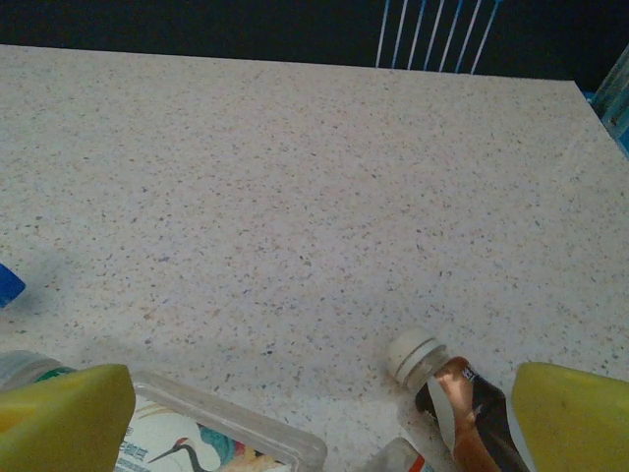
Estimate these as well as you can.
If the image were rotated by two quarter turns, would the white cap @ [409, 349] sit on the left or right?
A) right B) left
B

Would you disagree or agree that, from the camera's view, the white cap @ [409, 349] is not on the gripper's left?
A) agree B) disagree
A

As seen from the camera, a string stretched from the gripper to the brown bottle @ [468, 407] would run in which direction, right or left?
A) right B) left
A

